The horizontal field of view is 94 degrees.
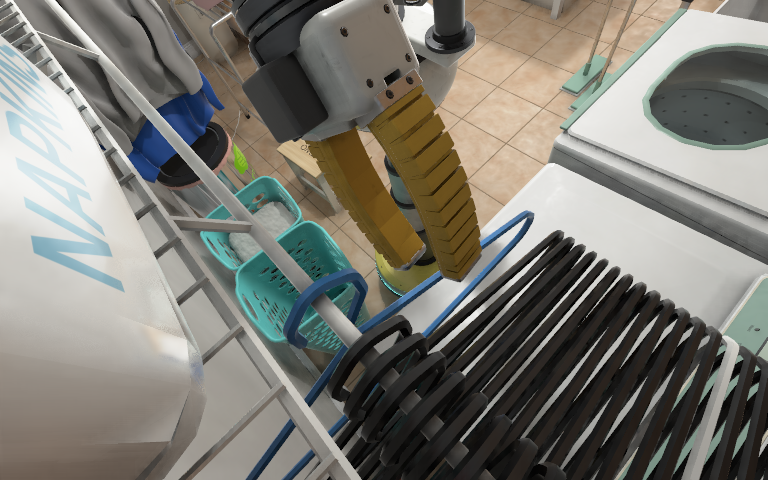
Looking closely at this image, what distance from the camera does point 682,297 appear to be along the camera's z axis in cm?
73.3

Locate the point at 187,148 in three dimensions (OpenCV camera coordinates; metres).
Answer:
(-0.123, -0.057, 0.225)

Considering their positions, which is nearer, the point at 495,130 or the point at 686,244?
the point at 686,244

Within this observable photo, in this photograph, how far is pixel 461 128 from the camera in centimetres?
228.1

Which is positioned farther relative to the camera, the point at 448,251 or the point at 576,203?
the point at 576,203

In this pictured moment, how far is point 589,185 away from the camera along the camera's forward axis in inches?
36.09

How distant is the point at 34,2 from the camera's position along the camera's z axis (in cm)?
100.1

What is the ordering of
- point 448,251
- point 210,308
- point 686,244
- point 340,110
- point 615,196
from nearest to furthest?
point 340,110
point 448,251
point 686,244
point 615,196
point 210,308

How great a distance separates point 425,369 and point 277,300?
61.72 inches

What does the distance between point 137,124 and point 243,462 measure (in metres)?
1.292

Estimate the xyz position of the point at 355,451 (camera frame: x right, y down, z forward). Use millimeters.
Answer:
(-17, 126, 214)

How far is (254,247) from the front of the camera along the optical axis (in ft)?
5.340

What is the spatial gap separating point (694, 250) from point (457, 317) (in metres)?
0.819

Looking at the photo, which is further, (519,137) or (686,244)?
(519,137)

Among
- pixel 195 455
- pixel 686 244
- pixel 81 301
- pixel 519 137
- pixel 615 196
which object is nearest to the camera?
pixel 81 301

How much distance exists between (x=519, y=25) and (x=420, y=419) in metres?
3.152

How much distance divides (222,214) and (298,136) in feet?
5.292

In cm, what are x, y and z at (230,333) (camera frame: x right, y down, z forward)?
(-5.0, 3.1, 11.8)

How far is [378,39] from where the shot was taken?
17.3 cm

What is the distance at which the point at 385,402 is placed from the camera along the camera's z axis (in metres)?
0.131

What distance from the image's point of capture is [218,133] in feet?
5.586

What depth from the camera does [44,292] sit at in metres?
0.060

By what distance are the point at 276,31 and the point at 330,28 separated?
2.9cm
